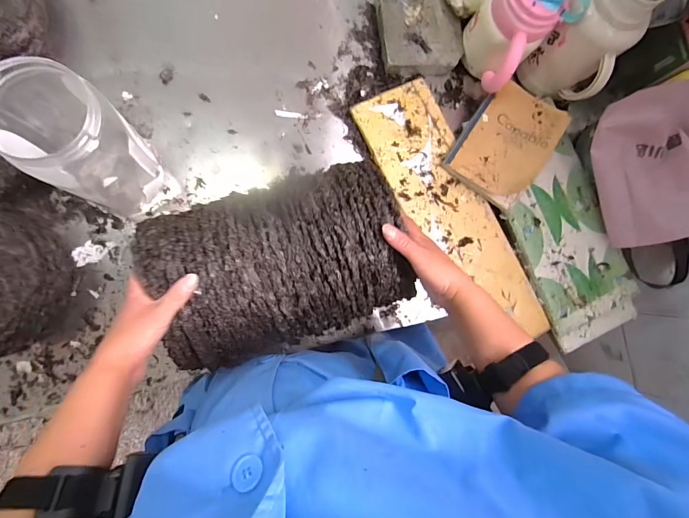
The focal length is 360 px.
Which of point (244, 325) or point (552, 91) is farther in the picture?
point (552, 91)

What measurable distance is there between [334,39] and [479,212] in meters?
0.396

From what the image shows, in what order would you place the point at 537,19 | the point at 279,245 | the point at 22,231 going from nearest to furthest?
1. the point at 279,245
2. the point at 22,231
3. the point at 537,19

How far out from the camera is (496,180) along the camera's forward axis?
0.610 metres

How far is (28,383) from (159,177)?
1.178 ft

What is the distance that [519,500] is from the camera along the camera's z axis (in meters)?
0.196

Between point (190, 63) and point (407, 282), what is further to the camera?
point (190, 63)

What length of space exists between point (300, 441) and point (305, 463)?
0.013 m

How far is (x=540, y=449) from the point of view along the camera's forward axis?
217mm

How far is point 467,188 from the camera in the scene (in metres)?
0.630

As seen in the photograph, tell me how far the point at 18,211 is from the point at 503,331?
683 millimetres

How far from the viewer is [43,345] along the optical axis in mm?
533

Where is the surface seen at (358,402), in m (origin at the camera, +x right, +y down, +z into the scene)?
(0.010, 0.100, 0.252)

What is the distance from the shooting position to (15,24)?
0.490 meters

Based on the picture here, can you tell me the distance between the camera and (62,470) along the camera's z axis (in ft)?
0.913

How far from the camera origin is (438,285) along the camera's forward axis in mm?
401

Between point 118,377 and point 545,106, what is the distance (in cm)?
75.0

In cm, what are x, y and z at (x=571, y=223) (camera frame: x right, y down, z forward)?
(41.8, -6.5, 66.2)

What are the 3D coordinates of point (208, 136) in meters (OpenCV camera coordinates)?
(-0.223, -0.201, 0.588)

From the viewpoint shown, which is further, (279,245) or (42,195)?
(42,195)

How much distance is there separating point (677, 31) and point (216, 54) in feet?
2.492

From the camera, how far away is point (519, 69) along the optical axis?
2.164 ft

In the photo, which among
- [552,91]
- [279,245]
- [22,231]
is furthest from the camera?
[552,91]
